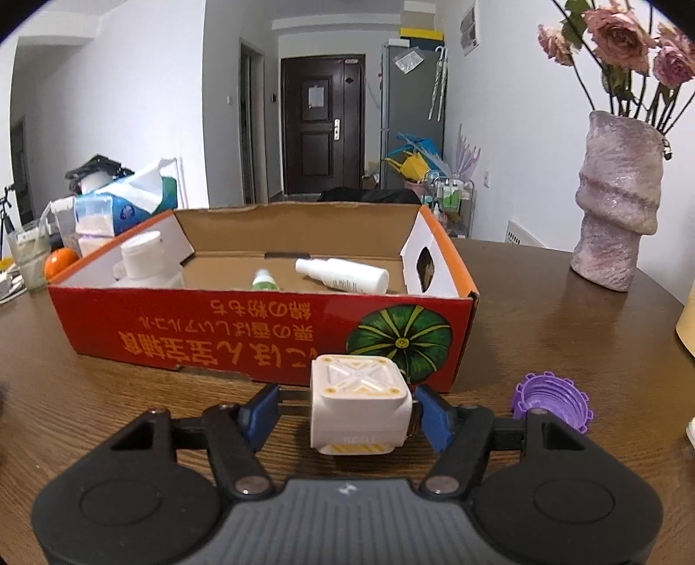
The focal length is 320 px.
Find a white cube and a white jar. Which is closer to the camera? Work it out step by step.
White cube: pixel (361, 407), depth ≈ 11.0 cm
White jar: pixel (141, 261), depth ≈ 23.6 cm
Depths: 11.0 < 23.6
Closer to the camera: white cube
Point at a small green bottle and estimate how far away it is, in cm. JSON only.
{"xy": [265, 280], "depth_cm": 27.0}
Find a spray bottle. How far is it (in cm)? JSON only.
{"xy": [343, 274], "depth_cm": 29.2}
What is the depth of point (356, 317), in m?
0.166
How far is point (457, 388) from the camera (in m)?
0.198
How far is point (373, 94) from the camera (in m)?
3.595
